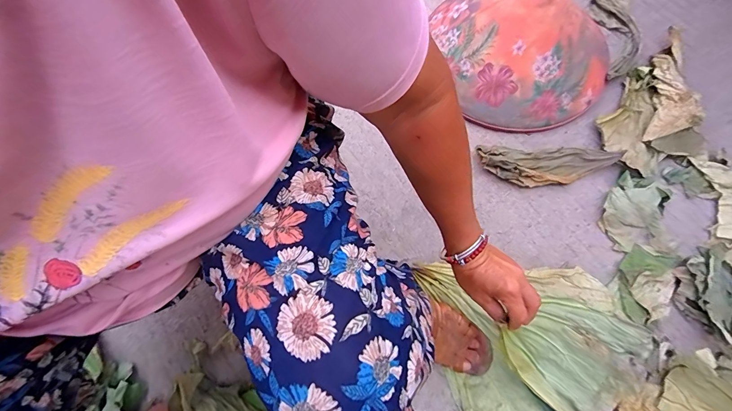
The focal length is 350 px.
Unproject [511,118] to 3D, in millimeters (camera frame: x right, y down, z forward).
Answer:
(296, -177, 713)

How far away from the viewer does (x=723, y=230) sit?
0.640 metres

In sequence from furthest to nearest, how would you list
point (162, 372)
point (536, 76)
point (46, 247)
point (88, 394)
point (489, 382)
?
point (536, 76), point (162, 372), point (489, 382), point (88, 394), point (46, 247)

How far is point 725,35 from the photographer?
811 mm

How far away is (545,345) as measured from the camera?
0.530 meters

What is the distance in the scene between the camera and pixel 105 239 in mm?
195

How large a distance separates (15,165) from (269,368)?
6.31 inches

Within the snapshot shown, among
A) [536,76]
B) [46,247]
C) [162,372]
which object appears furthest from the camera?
[536,76]

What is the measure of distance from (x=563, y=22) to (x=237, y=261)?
2.413ft

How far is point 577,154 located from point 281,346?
697mm

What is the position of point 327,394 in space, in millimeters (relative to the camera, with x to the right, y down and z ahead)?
(-21, 103, 190)

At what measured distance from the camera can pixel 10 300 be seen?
0.660 feet

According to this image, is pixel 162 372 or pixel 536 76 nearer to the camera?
pixel 162 372

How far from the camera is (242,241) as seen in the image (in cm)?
24.1

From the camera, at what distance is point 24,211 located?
17.6cm

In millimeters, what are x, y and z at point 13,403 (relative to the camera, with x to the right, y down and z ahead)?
(-302, 170, 299)

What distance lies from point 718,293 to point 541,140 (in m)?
0.390

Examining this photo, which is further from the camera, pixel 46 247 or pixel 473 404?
pixel 473 404

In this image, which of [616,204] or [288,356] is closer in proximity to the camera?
[288,356]

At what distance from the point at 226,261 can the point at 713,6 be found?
3.989ft

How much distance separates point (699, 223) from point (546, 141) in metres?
0.307

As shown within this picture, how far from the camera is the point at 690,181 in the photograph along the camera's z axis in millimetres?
676

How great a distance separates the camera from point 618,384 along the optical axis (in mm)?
509
